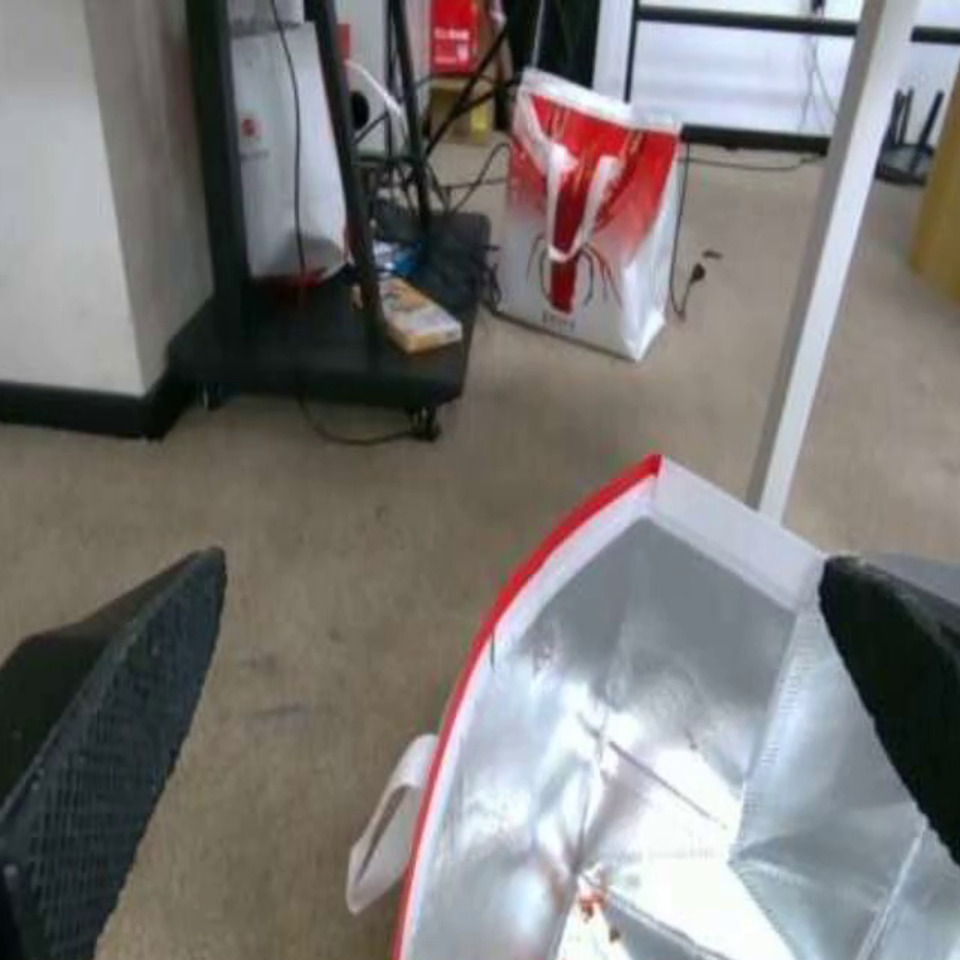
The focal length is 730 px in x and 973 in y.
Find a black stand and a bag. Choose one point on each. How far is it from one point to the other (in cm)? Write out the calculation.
Black stand: pixel (304, 346), depth ≈ 105.2 cm
Bag: pixel (588, 244), depth ≈ 121.1 cm
Offset across the image ≈ 47.1 cm
Depth offset = 121.1 - 105.2 = 15.9 cm
Total distance = sqrt(offset across the image^2 + depth offset^2) = sqrt(47.1^2 + 15.9^2) = 49.7 cm
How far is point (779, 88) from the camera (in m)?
2.565
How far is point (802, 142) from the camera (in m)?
2.639
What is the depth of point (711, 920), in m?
0.489
